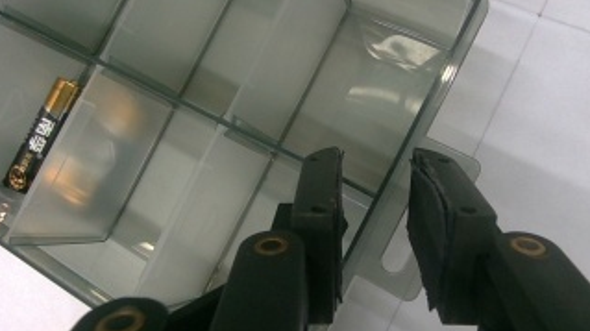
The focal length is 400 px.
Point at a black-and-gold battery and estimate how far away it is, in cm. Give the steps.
Pixel: (34, 148)
Endpoints: (13, 189), (70, 81)
Size in the image = √((70 - 13)² + (189 - 81)²) = 122 px
Physical size ≈ 4.8 cm
Distance from the camera = focal length · physical size / size in the image = 400 · 4.8 / 122 = 15.7 cm
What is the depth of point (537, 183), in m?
0.14
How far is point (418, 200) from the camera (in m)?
0.09
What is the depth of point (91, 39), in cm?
17.1
